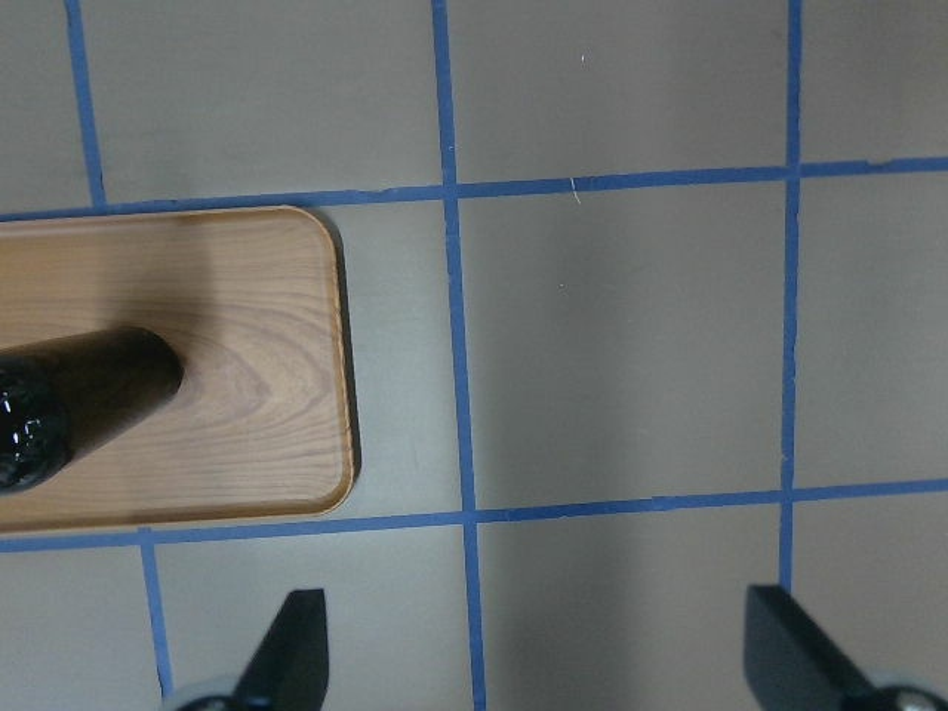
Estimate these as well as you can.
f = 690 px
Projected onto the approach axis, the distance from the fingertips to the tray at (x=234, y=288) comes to 33.3 cm.
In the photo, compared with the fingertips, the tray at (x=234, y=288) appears higher.
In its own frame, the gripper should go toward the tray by 18.5 cm left and 7.2 cm up.
